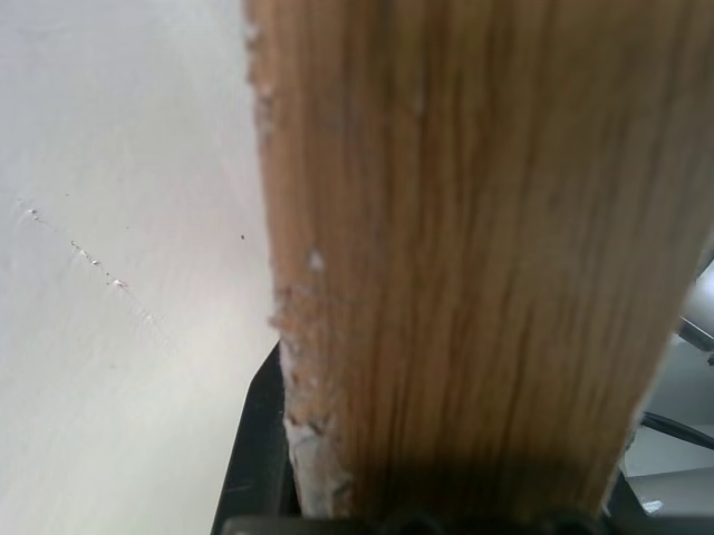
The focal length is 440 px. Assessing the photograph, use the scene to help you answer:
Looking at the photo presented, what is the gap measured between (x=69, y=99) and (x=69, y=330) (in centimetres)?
7.0

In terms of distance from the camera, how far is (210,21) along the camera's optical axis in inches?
7.61

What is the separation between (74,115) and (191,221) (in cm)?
5.0

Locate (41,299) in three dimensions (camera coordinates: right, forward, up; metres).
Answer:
(-0.085, 0.117, -0.008)

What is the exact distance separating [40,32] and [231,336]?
11.4cm

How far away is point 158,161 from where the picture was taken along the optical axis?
0.16 meters

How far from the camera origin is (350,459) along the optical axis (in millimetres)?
61

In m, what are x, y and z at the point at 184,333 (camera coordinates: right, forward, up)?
(-0.061, 0.155, -0.023)

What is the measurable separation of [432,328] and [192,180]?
0.14m

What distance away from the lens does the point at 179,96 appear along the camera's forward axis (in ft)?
0.56

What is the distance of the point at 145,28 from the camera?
16.1 cm

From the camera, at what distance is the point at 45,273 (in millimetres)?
119

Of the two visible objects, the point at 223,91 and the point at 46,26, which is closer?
the point at 46,26

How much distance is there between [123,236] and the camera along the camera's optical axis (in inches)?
5.57

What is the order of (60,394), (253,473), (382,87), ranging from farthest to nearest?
(60,394) → (253,473) → (382,87)

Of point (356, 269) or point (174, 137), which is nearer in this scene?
point (356, 269)

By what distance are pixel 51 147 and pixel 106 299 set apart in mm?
47

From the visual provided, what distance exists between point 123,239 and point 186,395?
0.06 m

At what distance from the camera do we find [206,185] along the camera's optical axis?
176 millimetres

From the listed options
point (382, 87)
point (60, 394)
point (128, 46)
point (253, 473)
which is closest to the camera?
point (382, 87)

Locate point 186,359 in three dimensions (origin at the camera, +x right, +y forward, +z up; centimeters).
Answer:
(-5.9, 15.4, -3.2)

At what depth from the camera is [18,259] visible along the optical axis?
0.11 meters

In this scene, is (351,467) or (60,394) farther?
(60,394)
